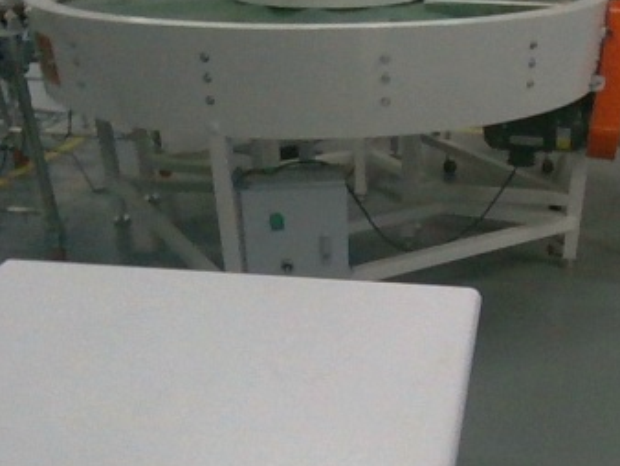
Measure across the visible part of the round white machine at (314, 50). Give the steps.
Physical span ~ 141.9 cm
Edge pixels: (39, 50), (598, 50)
Span in pixels = 598 - 39 = 559 px
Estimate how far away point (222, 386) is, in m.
0.573
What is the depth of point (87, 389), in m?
0.569
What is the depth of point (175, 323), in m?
0.654
